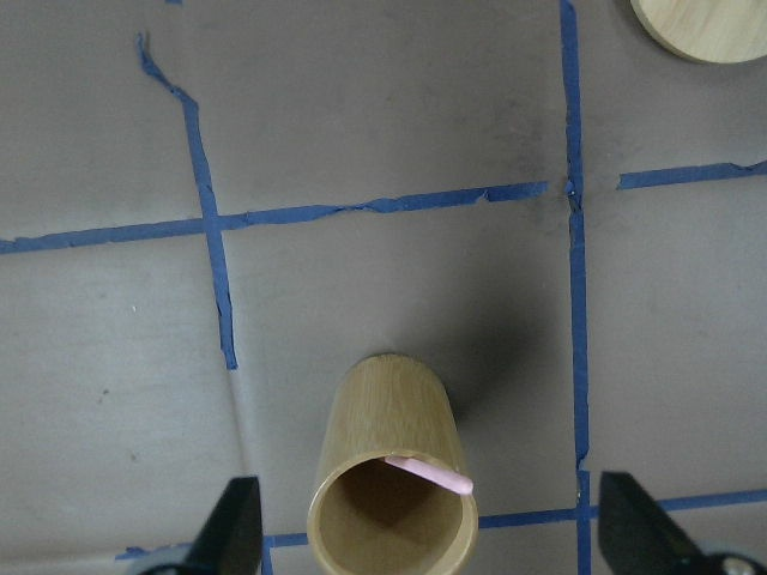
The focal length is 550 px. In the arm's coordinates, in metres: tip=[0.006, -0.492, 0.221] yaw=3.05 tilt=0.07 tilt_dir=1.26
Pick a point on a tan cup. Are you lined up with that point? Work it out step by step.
Tan cup: at (381, 520)
Going straight down, the gripper lands at: (409, 322)
Error right in the picture ≈ -0.019 m
Error up in the picture ≈ -0.104 m
Picture right, in the arm's axes = (cos(yaw), sin(yaw)) = (cos(3.05), sin(3.05)) = (-0.996, 0.091)
Picture up, in the arm's axes = (-sin(yaw), cos(yaw)) = (-0.091, -0.996)
Move = error right × picture right + error up × picture up = -0.019 × (-0.996, 0.091) + (-0.104) × (-0.091, -0.996) = (0.028, 0.102) m
Target = tip + move = (0.006, -0.492) + (0.028, 0.102) = (0.034, -0.390) m
Distance to move = √(0.028² + 0.102²) = 0.106 m
Lined up (within 0.02 m)? 0.106 ≥ 0.02, so no
